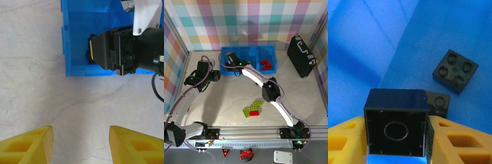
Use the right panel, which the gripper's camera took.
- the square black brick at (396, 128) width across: 3.0 centimeters
